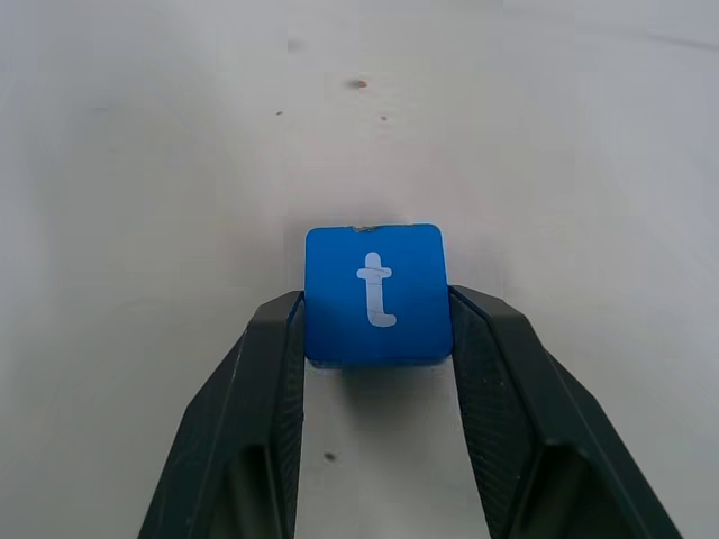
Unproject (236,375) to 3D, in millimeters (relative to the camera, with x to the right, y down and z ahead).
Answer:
(-18, 16, 67)

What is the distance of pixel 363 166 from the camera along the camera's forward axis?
138 mm

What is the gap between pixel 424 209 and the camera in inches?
5.17

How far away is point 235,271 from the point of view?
0.402 feet

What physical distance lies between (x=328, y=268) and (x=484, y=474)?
2.02 inches

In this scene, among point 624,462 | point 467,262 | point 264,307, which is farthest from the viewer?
point 467,262

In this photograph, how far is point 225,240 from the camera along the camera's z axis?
12.7cm

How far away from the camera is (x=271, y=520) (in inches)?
2.56

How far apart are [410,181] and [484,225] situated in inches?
1.02

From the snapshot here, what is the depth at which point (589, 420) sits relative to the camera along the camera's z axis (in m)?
0.061

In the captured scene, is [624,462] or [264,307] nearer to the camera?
[624,462]

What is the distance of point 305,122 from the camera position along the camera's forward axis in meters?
0.147

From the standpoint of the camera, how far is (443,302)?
9.5 cm

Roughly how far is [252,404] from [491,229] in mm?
91

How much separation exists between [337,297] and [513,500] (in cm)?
5.1

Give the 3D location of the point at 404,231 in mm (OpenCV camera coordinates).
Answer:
(12, -9, 103)

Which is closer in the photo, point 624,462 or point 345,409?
point 624,462

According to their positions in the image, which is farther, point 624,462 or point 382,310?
point 382,310

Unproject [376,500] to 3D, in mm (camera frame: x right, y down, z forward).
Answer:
(5, 49, 93)

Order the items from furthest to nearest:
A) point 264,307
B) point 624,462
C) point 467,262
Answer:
point 467,262
point 264,307
point 624,462

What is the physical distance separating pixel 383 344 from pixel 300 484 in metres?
0.036

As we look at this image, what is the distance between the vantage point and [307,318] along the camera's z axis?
0.095 meters
